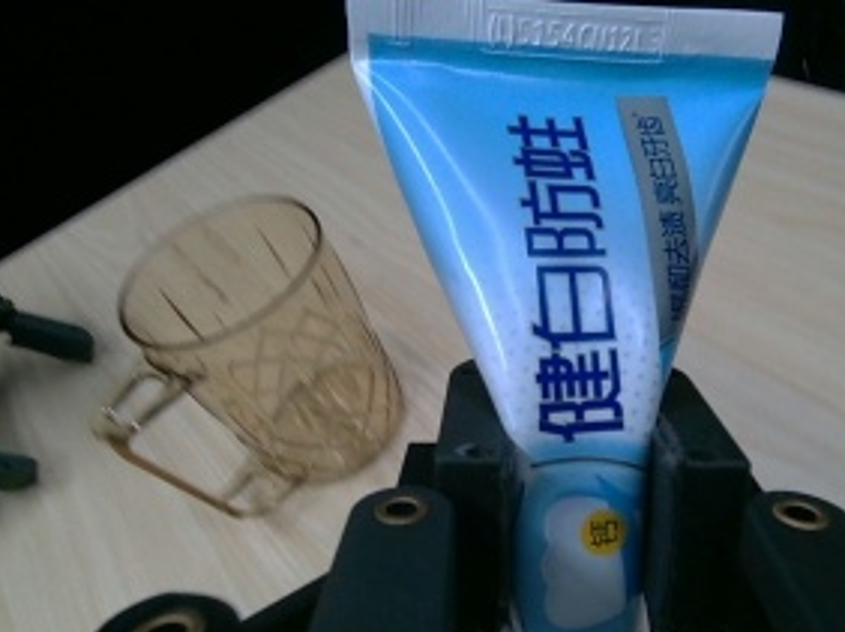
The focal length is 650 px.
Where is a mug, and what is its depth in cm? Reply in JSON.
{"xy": [250, 366], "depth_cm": 22.6}
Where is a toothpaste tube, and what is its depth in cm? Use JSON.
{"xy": [564, 112], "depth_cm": 8.3}
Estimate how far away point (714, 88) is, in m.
0.09
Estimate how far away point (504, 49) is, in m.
0.08
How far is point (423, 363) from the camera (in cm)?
31.9
